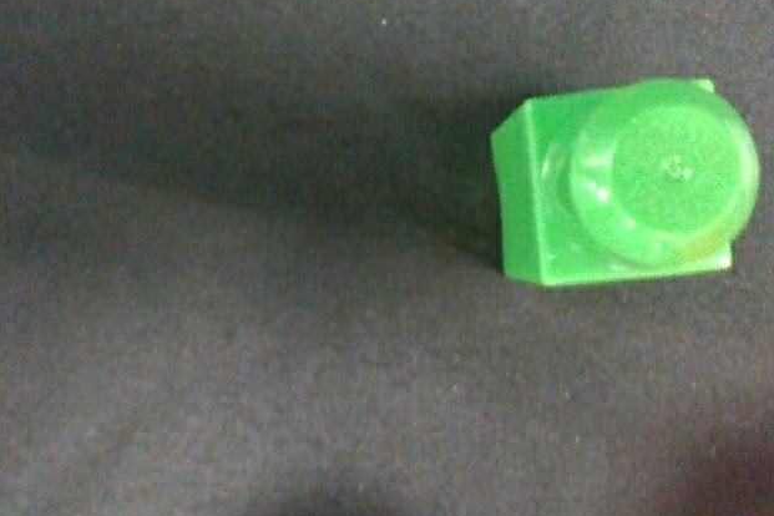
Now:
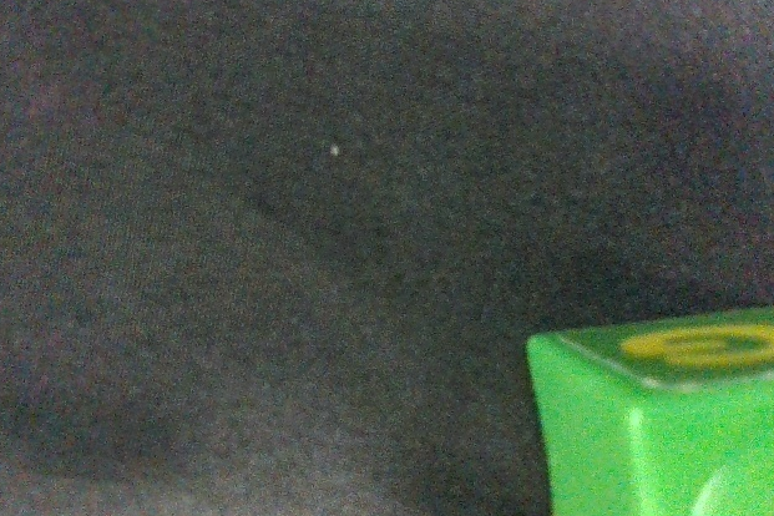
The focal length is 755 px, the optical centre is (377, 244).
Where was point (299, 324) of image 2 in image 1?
[360, 124]
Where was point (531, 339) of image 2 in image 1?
[493, 133]
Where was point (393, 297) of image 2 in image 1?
[414, 109]
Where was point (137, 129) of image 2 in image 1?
[269, 9]
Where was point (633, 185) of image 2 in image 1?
[554, 46]
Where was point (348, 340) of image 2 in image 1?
[388, 134]
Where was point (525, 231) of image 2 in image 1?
[491, 72]
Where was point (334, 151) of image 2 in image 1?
[382, 24]
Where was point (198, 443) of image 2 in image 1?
[301, 190]
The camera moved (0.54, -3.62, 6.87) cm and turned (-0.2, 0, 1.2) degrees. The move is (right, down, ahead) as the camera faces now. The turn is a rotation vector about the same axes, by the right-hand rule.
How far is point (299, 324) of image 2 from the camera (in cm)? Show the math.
In image 1: (360, 124)
Lens distortion: small
Without the rotation = (360, 124) rotated by (0.2, 0, -1.2) degrees = (357, 122)
Disparity in y = 122 - 324 = -202 px
Pixels from centre = 122 - 244 = -122 px
Depth = (focal length * move down - pixels from centre * move ahead) / disparity = (755 * (-3.62) - (-122) * 6.87) / (-202) = (-2733.1 - (-838.14)) / (-202) = -1894.96 / (-202) = 9.4 cm
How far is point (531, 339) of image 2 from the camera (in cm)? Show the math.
In image 1: (493, 133)
Lens distortion: small
Without the rotation = (493, 133) rotated by (0.2, 0, -1.2) degrees = (491, 128)
Disparity in y = 128 - 339 = -211 px
Pixels from centre = 128 - 244 = -116 px
Depth = (focal length * move down - pixels from centre * move ahead) / disparity = (755 * (-3.62) - (-116) * 6.87) / (-211) = (-2733.1 - (-796.92)) / (-211) = -1936.18 / (-211) = 9.2 cm
